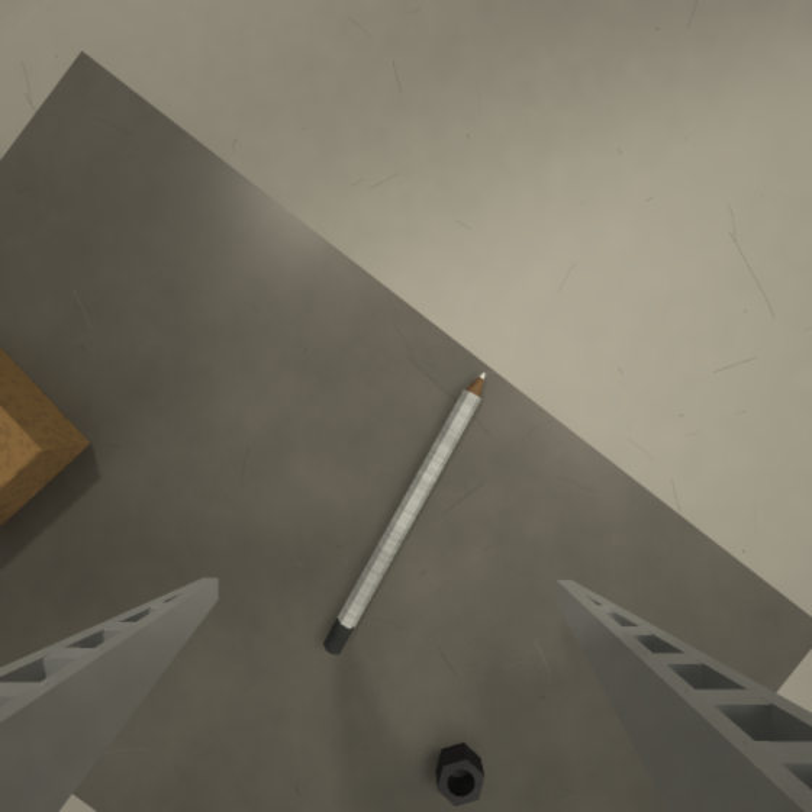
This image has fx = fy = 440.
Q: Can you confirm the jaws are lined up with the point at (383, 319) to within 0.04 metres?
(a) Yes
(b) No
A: (b)
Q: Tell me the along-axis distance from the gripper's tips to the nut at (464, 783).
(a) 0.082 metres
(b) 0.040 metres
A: (a)
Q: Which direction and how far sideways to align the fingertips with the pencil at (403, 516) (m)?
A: 0.003 metres right
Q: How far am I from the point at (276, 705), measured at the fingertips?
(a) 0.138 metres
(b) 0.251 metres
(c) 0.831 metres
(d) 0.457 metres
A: (a)
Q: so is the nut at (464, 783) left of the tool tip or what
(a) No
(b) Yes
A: (a)
